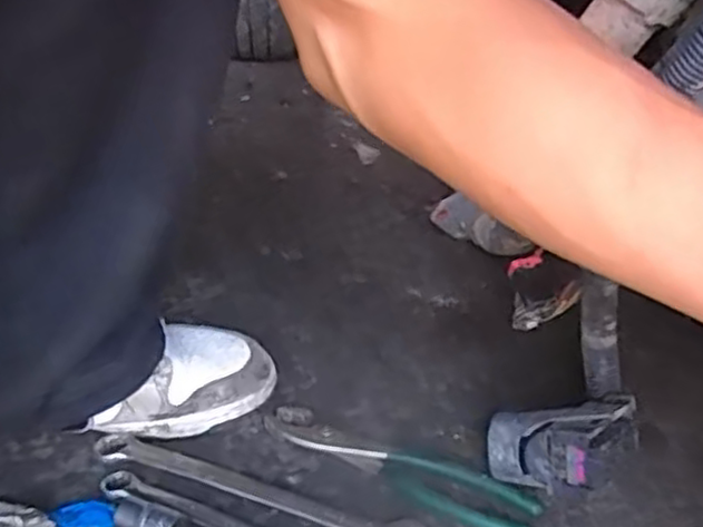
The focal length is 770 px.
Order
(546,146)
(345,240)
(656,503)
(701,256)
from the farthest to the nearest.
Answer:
(345,240), (656,503), (546,146), (701,256)

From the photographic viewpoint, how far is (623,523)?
0.492 m

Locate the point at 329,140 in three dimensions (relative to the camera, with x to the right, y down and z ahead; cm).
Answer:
(-3.4, -18.4, 116.2)

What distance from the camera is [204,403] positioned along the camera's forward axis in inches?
20.28

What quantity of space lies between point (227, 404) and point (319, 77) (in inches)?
10.42

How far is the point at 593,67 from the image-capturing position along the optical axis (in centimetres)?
28.5

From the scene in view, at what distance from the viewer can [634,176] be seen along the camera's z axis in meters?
0.269

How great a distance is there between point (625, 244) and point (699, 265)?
0.081ft

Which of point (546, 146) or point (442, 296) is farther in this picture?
point (442, 296)

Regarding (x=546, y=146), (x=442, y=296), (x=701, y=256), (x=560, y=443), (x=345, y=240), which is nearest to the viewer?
(x=701, y=256)

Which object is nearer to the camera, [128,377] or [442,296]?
[128,377]

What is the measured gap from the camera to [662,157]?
0.874ft

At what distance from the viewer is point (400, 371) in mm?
626

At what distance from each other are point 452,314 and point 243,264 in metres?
0.219

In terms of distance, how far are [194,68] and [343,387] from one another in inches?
12.40

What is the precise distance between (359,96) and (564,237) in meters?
0.106

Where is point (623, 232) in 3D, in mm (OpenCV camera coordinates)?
(95, -11, 271)

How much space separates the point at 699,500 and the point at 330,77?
388 millimetres

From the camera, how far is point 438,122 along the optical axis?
0.305 metres

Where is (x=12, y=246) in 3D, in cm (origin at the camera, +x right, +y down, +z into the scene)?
(-17.1, -0.8, 38.3)

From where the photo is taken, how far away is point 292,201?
3.088 feet

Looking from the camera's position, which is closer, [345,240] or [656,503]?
[656,503]

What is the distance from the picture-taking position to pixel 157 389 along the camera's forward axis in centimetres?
50.2
